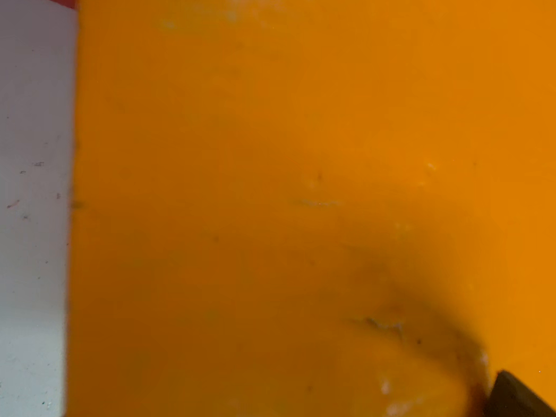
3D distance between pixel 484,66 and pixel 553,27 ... 0.05 m
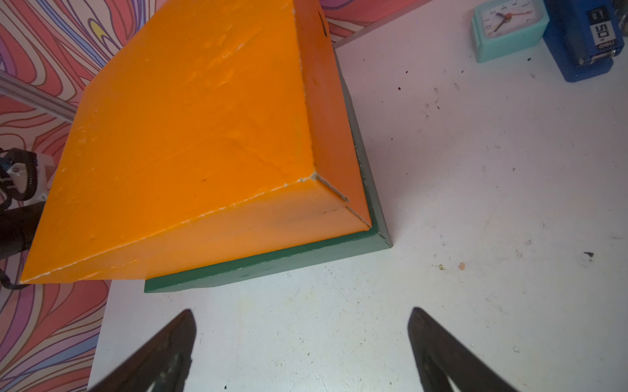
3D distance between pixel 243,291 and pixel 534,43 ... 0.52 m
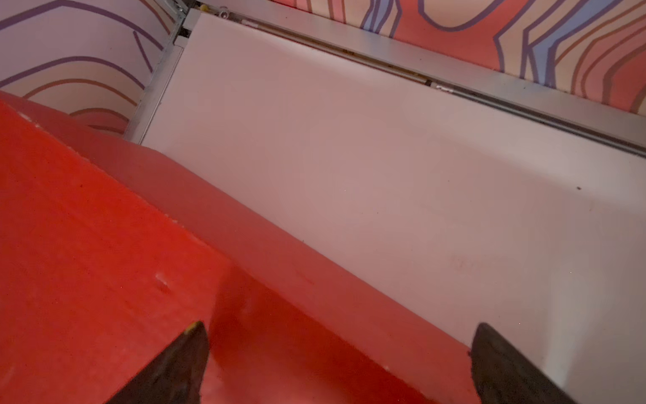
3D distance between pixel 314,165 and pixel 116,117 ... 0.23 m
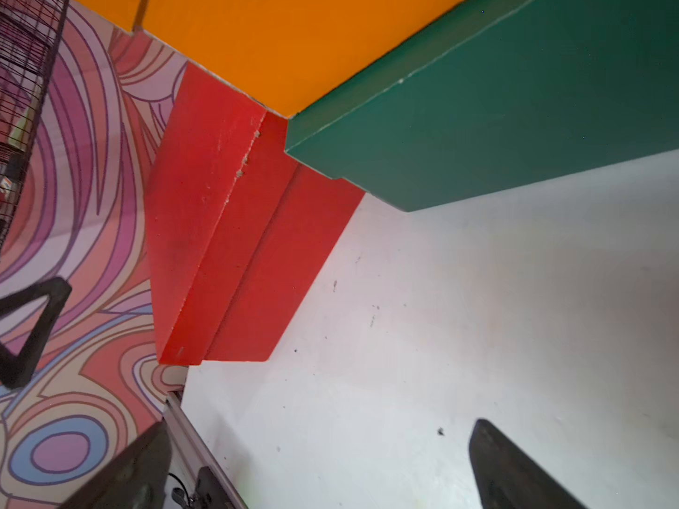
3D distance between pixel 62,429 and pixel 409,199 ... 0.63 m
